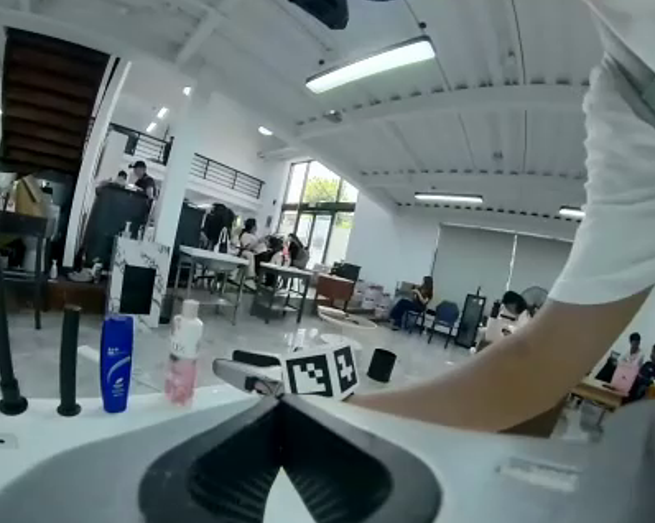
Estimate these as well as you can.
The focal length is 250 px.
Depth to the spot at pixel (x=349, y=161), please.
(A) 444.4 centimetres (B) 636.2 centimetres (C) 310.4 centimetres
A
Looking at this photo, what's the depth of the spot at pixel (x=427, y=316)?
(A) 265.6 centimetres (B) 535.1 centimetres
B
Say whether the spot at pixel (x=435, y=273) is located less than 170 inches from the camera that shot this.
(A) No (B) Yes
A
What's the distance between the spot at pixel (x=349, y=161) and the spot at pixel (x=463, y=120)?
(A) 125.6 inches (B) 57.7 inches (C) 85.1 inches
C
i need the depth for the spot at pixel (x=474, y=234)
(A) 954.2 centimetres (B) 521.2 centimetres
B
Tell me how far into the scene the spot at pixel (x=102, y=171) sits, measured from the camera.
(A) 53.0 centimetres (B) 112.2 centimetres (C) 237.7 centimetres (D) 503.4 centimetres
C
